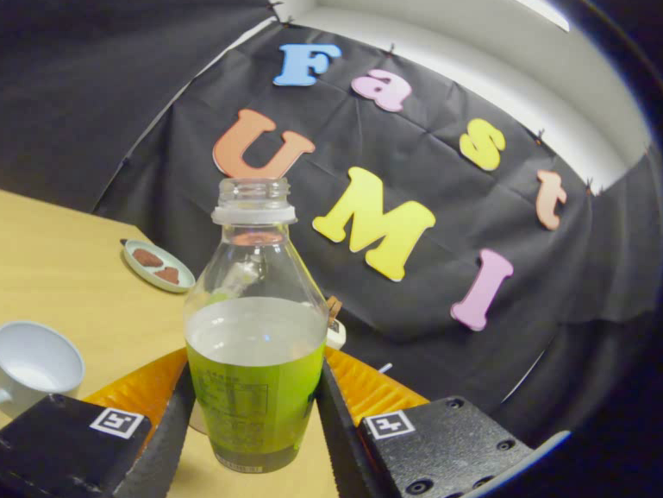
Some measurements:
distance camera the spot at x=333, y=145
862 millimetres or so.
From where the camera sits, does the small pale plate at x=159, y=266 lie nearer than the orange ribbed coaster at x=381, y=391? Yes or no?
no
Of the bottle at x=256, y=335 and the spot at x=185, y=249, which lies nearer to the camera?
Should be the bottle at x=256, y=335.
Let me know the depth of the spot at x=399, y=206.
About 851 millimetres from the camera.
